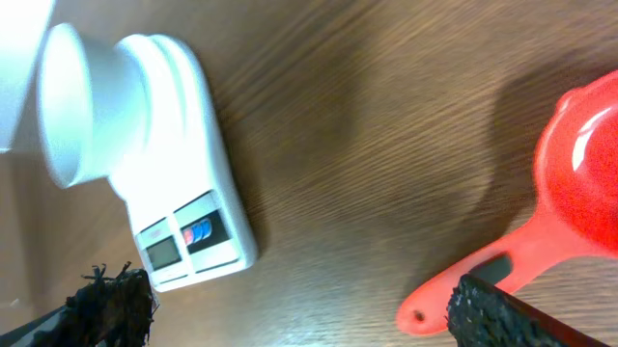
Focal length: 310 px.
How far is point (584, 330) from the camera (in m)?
0.120
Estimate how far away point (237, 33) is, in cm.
23.5
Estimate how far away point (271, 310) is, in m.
0.228
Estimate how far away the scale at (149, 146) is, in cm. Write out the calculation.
True size ≈ 20.7 cm
Opposite edges: (102, 46), (176, 287)
Size in pixels = sqrt((176 - 102)^2 + (287 - 46)^2) = 252 px
Distance = focal length * true size / size in pixels = 310 * 20.7 / 252 = 25.5 cm
